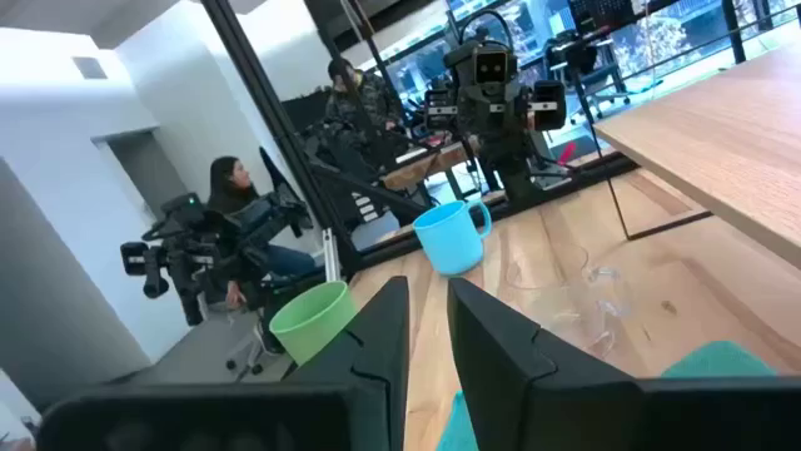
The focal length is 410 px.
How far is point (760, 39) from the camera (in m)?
3.881
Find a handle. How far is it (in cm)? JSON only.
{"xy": [484, 233], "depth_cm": 64.3}
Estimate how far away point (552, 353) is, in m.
0.067
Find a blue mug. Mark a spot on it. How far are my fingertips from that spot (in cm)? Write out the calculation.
Where the fingertips would meet: pixel (438, 295), depth ≈ 10.9 cm
Blue mug: pixel (446, 231), depth ≈ 57.7 cm
Ahead = object depth - fingertip depth = 57.7 - 10.9 = 46.8 cm
Right of the fingertips ≈ 5.7 cm
Down from the fingertips ≈ -1.0 cm
Total distance = √(ahead² + right² + down²) = √(46.8² + 5.7² + (-1.0)²) = 47.2 cm
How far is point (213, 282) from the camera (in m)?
0.808
